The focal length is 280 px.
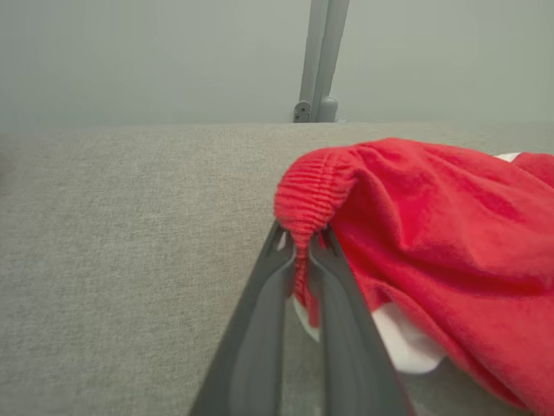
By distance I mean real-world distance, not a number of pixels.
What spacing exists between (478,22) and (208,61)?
1.569 ft

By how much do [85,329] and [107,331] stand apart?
0.41 inches

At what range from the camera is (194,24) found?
0.381 m

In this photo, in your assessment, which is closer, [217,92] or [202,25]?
[202,25]

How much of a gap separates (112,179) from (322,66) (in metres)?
0.375

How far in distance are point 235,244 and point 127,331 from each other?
0.070 m

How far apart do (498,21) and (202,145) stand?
58.4 cm

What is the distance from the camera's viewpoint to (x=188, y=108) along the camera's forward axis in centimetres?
46.1

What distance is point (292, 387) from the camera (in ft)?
0.431

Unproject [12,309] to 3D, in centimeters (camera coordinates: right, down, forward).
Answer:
(-13.0, 5.0, 14.1)

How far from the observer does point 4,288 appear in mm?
147

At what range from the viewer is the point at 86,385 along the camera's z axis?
123 mm

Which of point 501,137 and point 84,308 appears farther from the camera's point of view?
point 501,137

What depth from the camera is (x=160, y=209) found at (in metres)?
0.188

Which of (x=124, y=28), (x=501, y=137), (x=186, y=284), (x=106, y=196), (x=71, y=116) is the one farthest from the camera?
(x=71, y=116)

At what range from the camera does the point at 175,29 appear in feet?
1.250

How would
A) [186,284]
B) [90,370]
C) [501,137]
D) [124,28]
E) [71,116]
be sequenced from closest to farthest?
[90,370], [186,284], [501,137], [124,28], [71,116]

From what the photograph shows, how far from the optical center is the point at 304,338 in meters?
0.145

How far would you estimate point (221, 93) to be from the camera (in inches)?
17.88

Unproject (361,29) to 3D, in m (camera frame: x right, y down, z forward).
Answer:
(0.137, -0.289, 0.431)

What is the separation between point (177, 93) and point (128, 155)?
0.261 metres

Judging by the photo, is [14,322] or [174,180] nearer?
[14,322]

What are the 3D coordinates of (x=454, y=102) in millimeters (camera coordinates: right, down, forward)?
(374, -222, 555)
